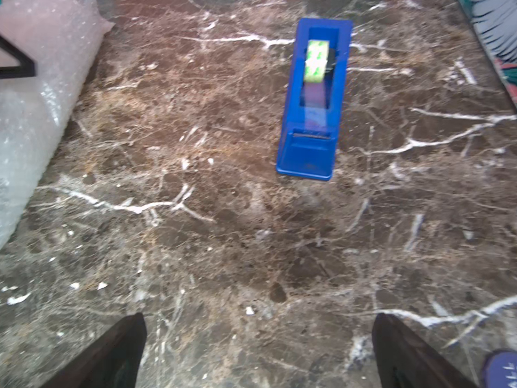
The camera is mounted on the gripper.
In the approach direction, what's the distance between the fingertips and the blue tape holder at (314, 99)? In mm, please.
182 mm
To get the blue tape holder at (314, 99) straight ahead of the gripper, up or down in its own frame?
up
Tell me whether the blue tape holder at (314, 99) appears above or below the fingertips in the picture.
above
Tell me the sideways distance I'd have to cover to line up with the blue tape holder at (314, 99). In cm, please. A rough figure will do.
5 cm to the right
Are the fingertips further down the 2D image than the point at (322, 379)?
no
